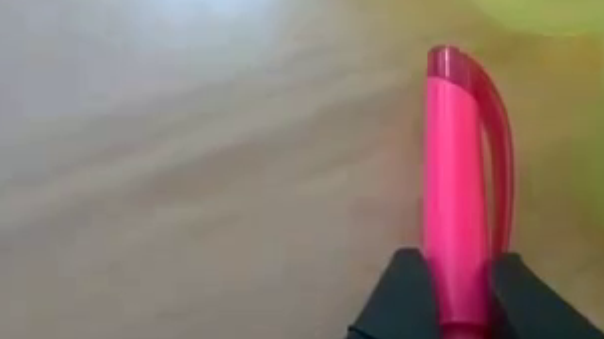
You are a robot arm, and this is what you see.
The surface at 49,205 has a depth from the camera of 13 centimeters.
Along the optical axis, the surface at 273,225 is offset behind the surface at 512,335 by 5 centimeters.
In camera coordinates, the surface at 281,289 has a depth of 12 centimeters.
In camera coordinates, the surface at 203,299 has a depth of 12 centimeters.
